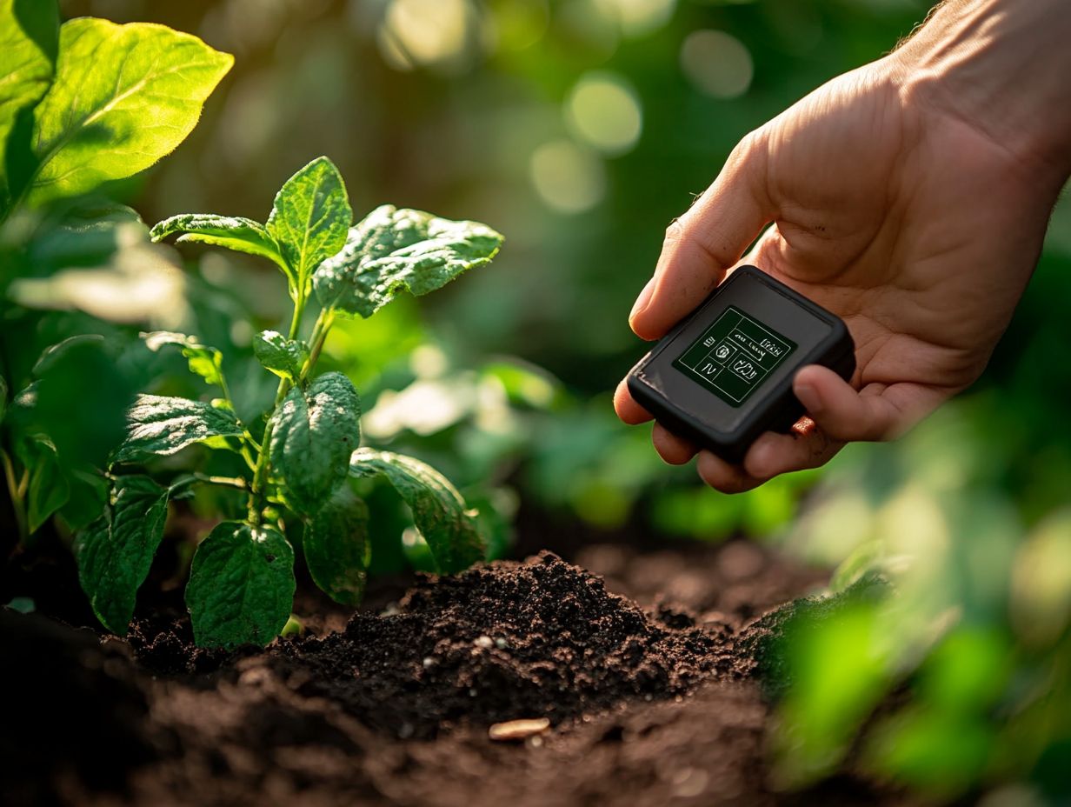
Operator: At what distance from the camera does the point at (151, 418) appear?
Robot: It's about 464 millimetres away.
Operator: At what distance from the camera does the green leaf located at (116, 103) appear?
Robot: It's about 493 millimetres away.
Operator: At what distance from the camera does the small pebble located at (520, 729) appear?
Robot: It's about 430 millimetres away.
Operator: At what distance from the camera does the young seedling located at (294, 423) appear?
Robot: It's about 444 millimetres away.
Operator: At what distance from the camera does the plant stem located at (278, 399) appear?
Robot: It's about 486 millimetres away.
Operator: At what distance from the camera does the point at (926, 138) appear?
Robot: It's about 564 millimetres away.
